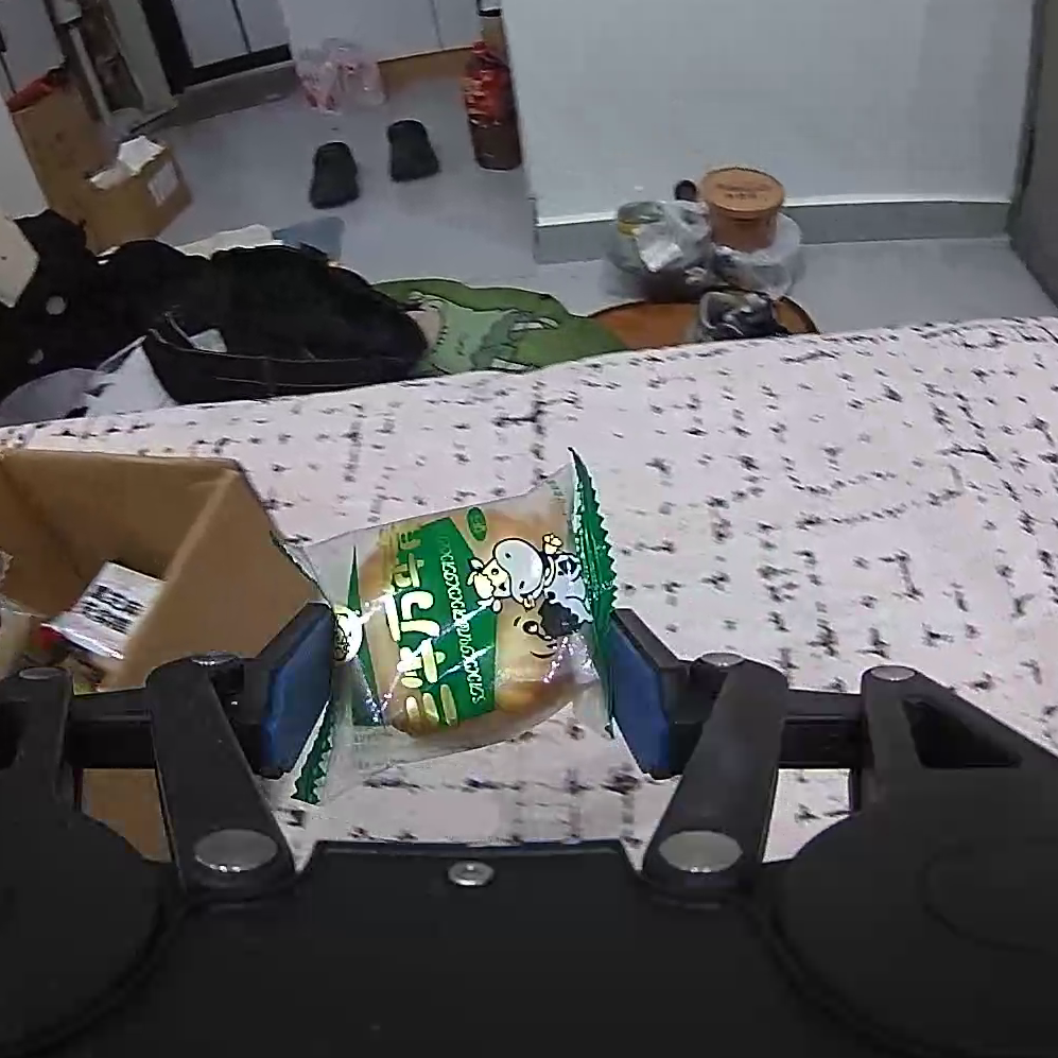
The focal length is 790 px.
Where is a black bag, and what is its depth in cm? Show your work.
Location: (302, 324)
Endpoints: (148, 332), (402, 309)
Size in pixels = sqrt((402 - 148)**2 + (332 - 309)**2) = 255 px
Real size ~ 37.7 cm
Depth = focal length * real size / size in pixels = 790 * 37.7 / 255 = 116.8 cm
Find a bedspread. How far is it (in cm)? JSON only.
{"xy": [1034, 516], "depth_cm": 27.9}
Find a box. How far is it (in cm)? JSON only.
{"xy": [214, 525], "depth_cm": 26.5}
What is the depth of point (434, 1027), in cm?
3.9
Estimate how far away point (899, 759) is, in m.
0.067
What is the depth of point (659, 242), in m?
1.177
